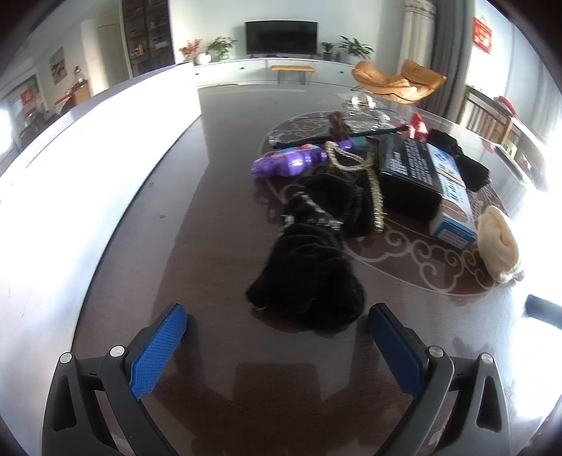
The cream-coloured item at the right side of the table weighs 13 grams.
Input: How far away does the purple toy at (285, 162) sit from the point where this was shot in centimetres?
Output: 14.7
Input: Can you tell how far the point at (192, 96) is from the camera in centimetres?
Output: 26.2
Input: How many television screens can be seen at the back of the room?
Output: There is one television screen at the back of the room.
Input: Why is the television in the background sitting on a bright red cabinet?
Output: The cabinet under the television is actually white, not red.
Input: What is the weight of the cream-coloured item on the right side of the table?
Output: It weighs 13 grams.
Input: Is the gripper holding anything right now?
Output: No, its two fingers are open and nothing is held between them.
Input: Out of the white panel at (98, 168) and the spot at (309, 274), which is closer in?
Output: spot at (309, 274)
